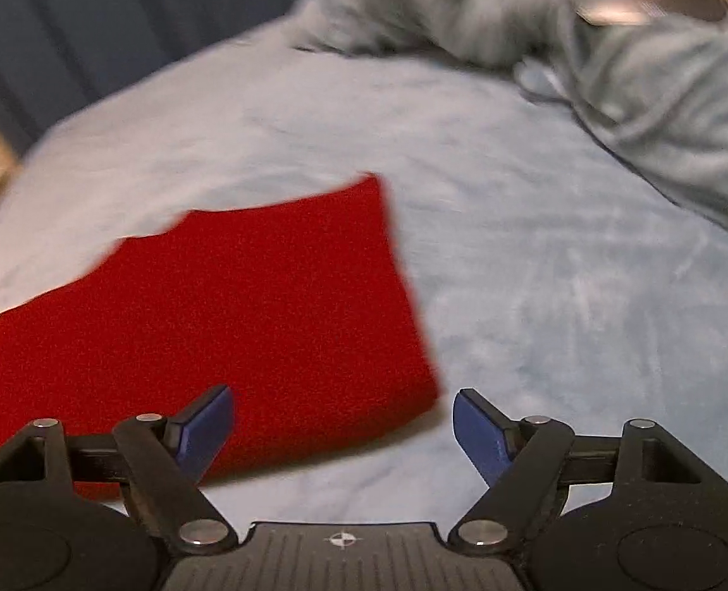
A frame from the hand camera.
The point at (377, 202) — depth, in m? I'd estimate 0.432 metres.
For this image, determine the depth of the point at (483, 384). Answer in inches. 11.7 inches.
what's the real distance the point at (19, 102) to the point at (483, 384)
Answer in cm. The distance is about 150.0 centimetres.
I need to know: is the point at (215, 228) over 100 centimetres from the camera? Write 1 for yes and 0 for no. 0
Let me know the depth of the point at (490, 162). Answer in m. 0.458 metres or so.
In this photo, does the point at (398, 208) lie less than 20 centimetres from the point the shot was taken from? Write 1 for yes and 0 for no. 0
